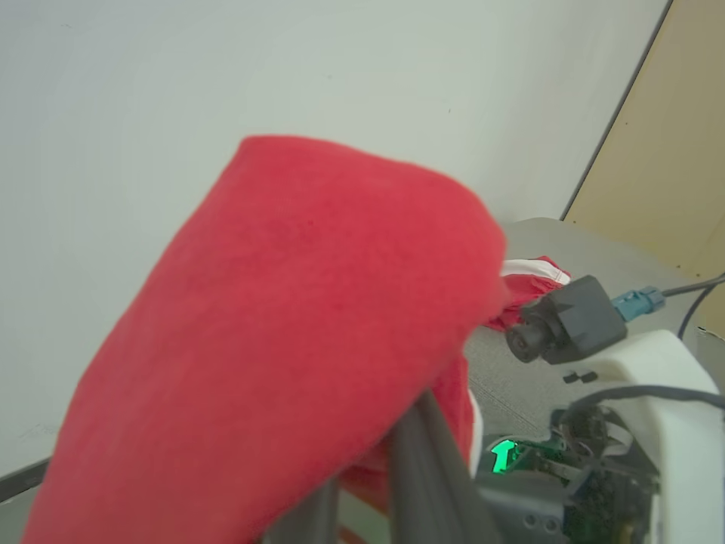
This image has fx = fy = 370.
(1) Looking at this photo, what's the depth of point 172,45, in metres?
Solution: It's about 0.370 metres away.
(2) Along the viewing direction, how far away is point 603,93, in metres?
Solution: It's about 1.315 metres away.
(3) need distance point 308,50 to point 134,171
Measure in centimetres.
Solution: They're about 26.8 centimetres apart.
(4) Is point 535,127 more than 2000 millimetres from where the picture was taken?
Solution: No
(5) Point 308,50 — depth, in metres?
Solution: Somewhere near 0.473 metres.
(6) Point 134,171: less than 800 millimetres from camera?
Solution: Yes
